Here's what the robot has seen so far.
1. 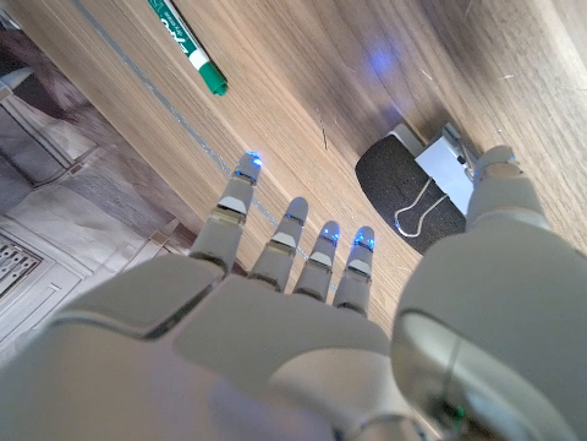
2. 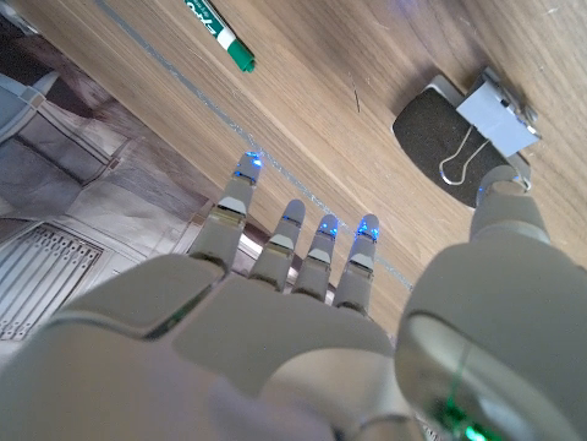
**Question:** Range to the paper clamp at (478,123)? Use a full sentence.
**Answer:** Measured from the camera, the paper clamp at (478,123) is 172 mm away.

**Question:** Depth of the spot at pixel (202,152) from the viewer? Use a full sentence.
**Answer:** The depth of the spot at pixel (202,152) is 568 mm.

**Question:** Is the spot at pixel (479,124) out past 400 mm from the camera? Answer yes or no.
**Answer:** No

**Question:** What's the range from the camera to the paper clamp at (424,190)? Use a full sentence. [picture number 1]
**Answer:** Seen from the camera, the paper clamp at (424,190) lies at a depth of 180 mm.

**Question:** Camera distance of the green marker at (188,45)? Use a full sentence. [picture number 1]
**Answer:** The distance from the camera to the green marker at (188,45) is 284 mm.

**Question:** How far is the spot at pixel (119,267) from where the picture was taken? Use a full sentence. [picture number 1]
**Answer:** From where the picture was taken, the spot at pixel (119,267) is about 528 mm away.

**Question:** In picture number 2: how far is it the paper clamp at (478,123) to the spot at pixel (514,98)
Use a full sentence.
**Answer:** The distance of the paper clamp at (478,123) from the spot at pixel (514,98) is about 29 mm.

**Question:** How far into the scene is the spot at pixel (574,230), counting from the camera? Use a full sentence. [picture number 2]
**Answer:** Seen from the camera, the spot at pixel (574,230) lies at a depth of 208 mm.

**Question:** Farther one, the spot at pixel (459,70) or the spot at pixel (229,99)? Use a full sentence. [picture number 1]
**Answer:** Ranking the spot at pixel (459,70) and the spot at pixel (229,99) by depth, the farther comes out as the spot at pixel (229,99).

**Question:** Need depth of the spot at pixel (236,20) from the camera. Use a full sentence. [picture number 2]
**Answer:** Relative to the camera, the spot at pixel (236,20) sits at a depth of 284 mm.

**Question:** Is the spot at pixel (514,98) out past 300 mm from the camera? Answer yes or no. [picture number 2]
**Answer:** No

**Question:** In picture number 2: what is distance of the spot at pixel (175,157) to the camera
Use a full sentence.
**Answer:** The range from the camera to the spot at pixel (175,157) is 632 mm.

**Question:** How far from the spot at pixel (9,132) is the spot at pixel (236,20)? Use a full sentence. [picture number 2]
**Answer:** The spot at pixel (9,132) lies at a distance from the spot at pixel (236,20) of about 535 mm.

